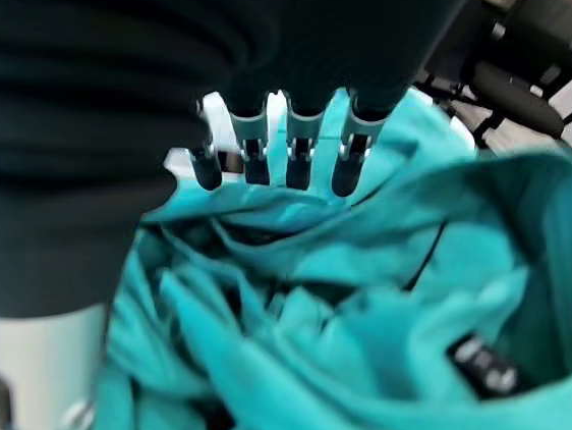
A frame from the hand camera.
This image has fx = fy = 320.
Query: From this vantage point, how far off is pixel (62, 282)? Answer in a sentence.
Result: The camera is separated from pixel (62, 282) by 5.4cm.
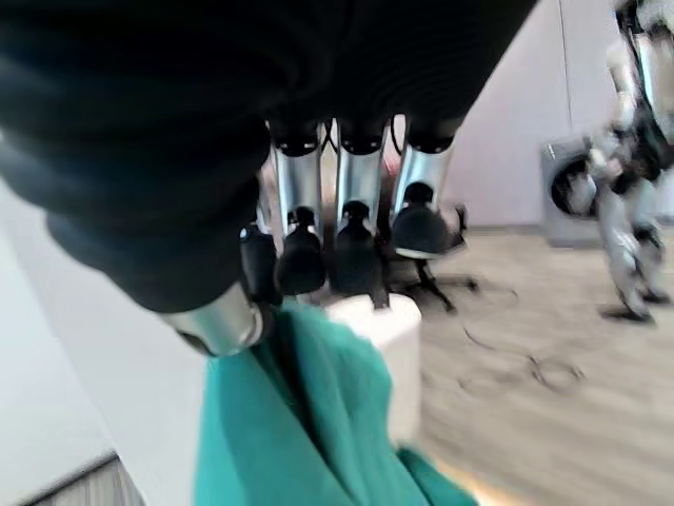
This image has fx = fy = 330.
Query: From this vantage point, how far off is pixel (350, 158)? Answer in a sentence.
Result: The camera is separated from pixel (350, 158) by 11.2cm.
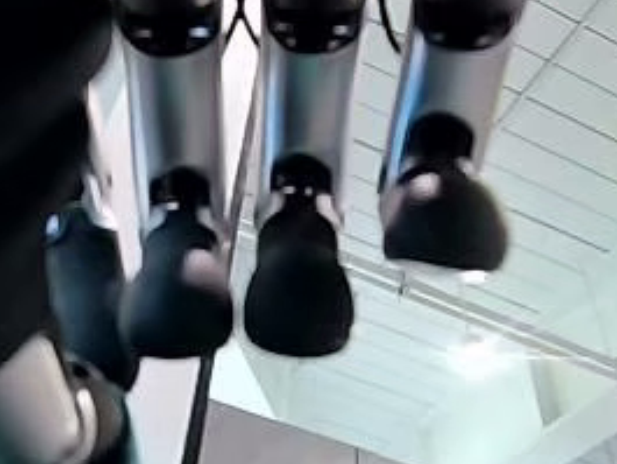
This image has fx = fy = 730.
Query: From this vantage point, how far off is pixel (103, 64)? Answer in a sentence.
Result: The camera is separated from pixel (103, 64) by 6.9cm.
